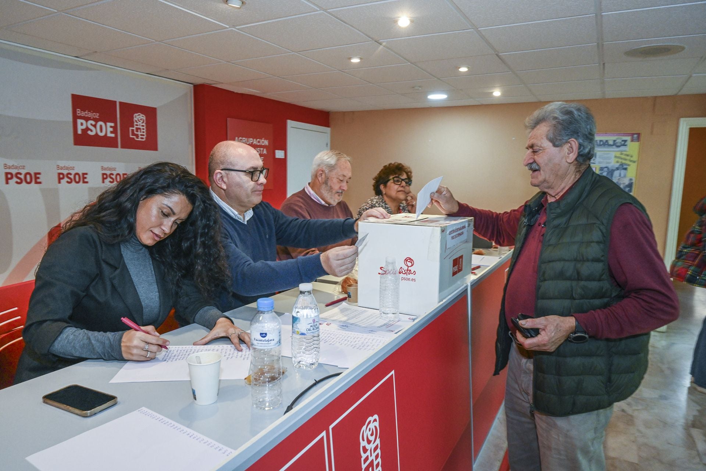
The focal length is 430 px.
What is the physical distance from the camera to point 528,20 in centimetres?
265

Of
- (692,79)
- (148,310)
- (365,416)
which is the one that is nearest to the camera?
(365,416)

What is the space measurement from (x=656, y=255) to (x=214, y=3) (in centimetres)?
251

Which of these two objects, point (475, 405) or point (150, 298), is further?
point (475, 405)

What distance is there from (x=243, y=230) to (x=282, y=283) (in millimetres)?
585

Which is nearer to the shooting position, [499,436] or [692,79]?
[499,436]

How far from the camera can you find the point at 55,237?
1485mm

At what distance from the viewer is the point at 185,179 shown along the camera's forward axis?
5.29 feet

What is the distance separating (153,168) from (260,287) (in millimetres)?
585

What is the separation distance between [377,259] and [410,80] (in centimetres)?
322

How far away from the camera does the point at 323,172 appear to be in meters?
3.28

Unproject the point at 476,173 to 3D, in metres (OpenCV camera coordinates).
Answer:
(1.74, -0.87, 6.01)

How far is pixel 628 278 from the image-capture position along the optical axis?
135 cm

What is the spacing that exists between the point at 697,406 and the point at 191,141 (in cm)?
509

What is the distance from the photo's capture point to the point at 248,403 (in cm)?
104

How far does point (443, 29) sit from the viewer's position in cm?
287

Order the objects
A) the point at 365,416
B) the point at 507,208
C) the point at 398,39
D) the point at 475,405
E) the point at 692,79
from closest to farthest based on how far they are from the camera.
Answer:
the point at 365,416, the point at 475,405, the point at 398,39, the point at 692,79, the point at 507,208

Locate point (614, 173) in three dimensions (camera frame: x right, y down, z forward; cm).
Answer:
(321, -75, 523)

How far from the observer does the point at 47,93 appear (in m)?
3.53

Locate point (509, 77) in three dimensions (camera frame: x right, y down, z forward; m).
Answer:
(1.53, -1.54, 4.17)

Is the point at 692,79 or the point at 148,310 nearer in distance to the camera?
the point at 148,310

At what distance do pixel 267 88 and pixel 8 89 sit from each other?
2.38m

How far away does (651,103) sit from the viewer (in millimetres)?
4980
